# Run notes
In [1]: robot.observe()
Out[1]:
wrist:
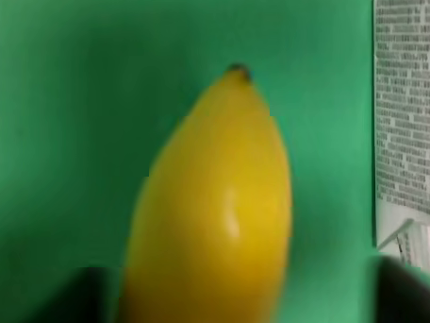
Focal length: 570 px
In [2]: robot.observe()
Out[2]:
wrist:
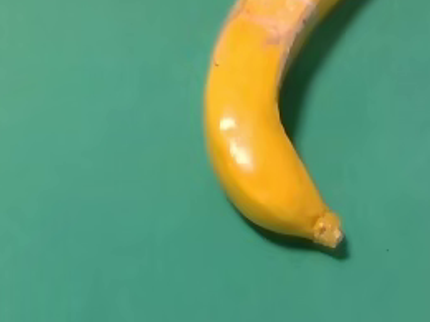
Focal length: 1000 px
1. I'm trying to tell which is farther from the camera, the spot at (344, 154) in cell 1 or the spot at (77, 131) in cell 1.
spot at (344, 154) in cell 1
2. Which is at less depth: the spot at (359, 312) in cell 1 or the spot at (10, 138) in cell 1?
spot at (10, 138) in cell 1
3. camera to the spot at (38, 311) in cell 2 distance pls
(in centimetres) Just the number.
38
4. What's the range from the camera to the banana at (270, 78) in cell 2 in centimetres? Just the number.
41
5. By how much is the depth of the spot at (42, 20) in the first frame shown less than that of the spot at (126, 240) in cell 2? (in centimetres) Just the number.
25
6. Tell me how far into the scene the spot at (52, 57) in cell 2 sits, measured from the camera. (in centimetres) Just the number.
45
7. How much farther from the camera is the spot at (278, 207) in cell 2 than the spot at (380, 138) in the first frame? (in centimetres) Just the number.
17
